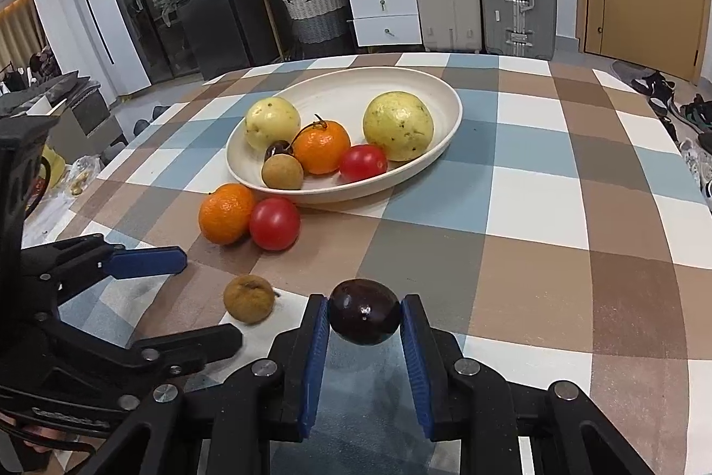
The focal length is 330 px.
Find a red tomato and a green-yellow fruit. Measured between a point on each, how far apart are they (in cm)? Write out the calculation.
Red tomato: at (273, 224), depth: about 21.1 cm
Green-yellow fruit: at (397, 119), depth: about 22.8 cm
Offset in the image plane: about 11.1 cm
Depth offset = 22.8 - 21.1 = 1.7 cm
Total distance = sqrt(offset in the image plane^2 + depth offset^2) = sqrt(11.1^2 + 1.7^2) = 11.2 cm
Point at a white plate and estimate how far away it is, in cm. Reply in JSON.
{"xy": [340, 95], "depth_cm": 36.3}
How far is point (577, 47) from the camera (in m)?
1.67
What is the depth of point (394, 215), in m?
0.23
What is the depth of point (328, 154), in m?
0.25
